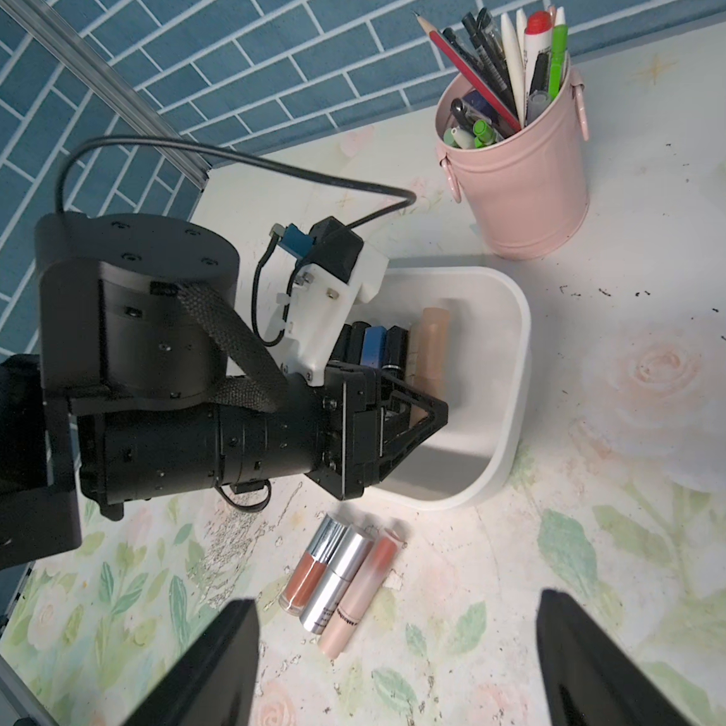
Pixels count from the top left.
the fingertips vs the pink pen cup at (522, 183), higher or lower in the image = lower
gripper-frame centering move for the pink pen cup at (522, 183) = right 9.5 centimetres / up 6.2 centimetres
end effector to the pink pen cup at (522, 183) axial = 27.0 centimetres
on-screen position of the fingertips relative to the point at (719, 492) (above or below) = below
